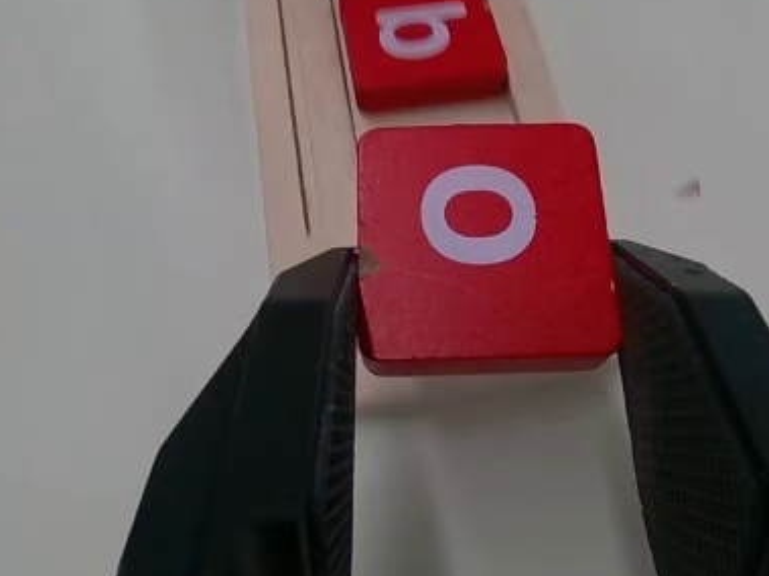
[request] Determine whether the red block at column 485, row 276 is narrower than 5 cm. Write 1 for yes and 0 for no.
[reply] 1
